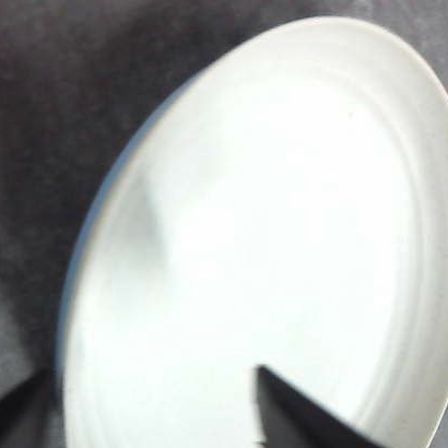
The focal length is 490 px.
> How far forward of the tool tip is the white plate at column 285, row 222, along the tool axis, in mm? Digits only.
73
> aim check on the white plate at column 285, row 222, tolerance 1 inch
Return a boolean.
false
